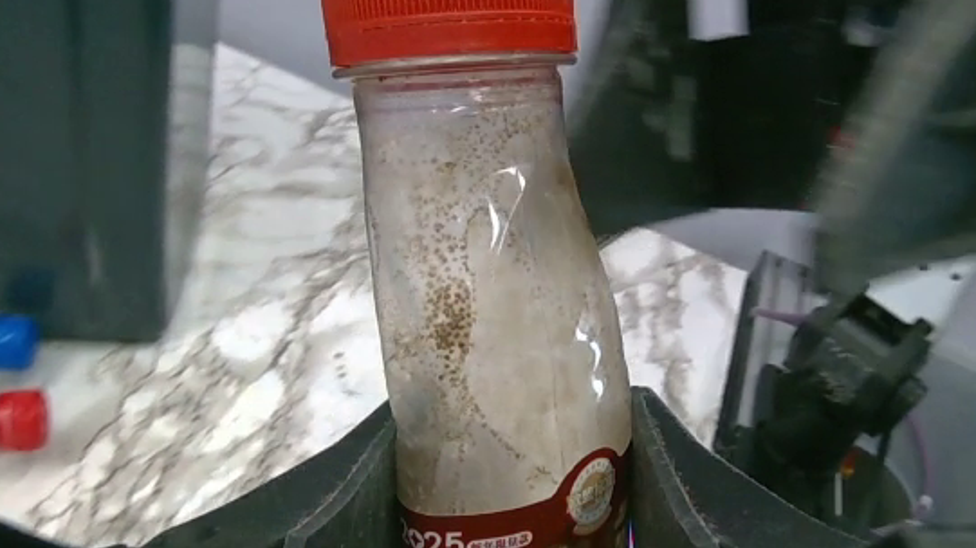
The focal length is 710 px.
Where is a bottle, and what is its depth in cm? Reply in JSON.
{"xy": [450, 22], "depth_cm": 9.7}
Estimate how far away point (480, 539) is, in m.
0.110
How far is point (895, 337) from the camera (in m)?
0.449
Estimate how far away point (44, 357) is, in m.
0.423
